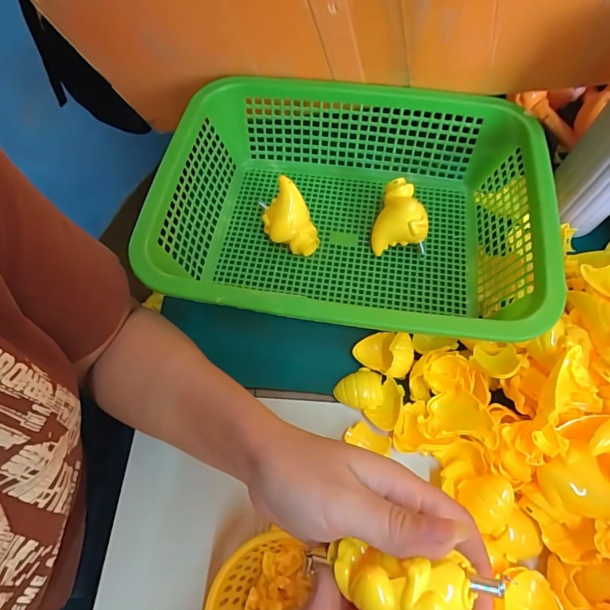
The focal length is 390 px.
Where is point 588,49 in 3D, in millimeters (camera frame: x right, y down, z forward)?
(244, -219, 335)

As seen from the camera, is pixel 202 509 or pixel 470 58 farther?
pixel 470 58

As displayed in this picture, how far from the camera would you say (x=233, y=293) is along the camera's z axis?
0.986 feet

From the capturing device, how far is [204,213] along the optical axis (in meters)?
0.417

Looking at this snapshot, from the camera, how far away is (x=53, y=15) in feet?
1.242

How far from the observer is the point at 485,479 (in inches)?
11.91

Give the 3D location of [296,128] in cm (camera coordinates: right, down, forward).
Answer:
(-0.9, -19.9, 44.0)

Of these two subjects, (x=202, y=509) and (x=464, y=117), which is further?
(x=464, y=117)

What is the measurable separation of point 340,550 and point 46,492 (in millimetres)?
189

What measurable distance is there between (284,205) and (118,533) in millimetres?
335

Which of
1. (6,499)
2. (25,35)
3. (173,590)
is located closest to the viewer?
(6,499)

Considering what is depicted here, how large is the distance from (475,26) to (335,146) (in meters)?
0.180

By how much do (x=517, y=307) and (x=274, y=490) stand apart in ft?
0.795

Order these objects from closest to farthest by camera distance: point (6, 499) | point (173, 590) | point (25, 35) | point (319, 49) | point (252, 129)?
1. point (6, 499)
2. point (173, 590)
3. point (319, 49)
4. point (252, 129)
5. point (25, 35)

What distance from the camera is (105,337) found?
296mm

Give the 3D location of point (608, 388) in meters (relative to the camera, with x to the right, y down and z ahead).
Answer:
(0.234, 0.064, 0.300)

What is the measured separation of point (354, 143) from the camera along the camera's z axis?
44.4cm

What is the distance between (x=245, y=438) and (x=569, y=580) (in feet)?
0.826

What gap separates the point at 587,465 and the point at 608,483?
0.015m

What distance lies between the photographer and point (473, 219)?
1.443 feet

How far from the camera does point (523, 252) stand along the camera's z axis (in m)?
0.342

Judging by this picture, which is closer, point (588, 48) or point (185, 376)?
point (185, 376)

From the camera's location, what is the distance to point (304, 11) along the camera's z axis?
1.123 feet
